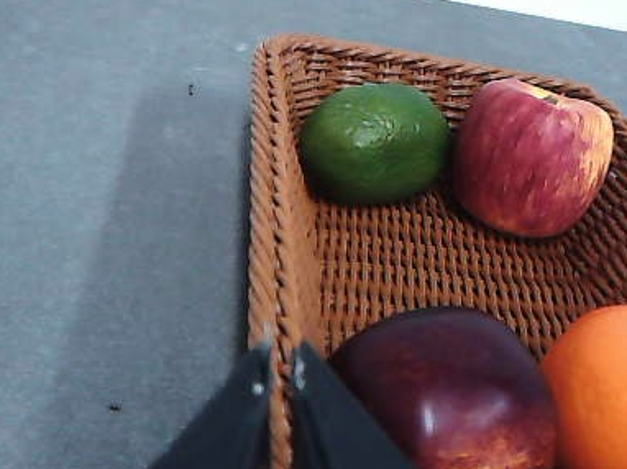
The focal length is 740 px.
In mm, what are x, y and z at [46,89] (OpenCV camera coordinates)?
(-154, -84, 423)

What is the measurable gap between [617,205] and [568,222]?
29 mm

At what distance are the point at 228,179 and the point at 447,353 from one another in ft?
0.674

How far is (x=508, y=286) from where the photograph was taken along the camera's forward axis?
0.343 m

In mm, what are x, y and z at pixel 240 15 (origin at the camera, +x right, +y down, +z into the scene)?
(-58, -175, 585)

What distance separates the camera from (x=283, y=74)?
36.9 centimetres

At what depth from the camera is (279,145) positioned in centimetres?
29.4

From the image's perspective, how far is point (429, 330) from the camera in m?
0.215

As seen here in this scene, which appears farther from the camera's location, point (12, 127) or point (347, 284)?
point (12, 127)

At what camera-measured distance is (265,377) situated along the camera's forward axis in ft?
0.374

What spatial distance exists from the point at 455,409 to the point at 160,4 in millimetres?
462

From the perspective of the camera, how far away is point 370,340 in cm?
21.9

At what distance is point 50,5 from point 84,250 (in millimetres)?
283

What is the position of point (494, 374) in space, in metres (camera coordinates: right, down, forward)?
(0.049, 0.038, 0.206)

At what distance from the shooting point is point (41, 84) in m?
0.426

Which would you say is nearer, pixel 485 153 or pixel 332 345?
pixel 332 345

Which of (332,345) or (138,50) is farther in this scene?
(138,50)

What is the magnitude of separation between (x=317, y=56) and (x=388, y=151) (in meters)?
0.086

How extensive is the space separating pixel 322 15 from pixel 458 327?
1.516 ft

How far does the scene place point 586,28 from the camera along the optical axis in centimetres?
75.1

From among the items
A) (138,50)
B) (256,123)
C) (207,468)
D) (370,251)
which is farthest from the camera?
(138,50)

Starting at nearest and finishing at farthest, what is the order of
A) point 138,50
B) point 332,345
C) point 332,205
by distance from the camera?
point 332,345 < point 332,205 < point 138,50

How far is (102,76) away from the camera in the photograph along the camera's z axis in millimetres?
451
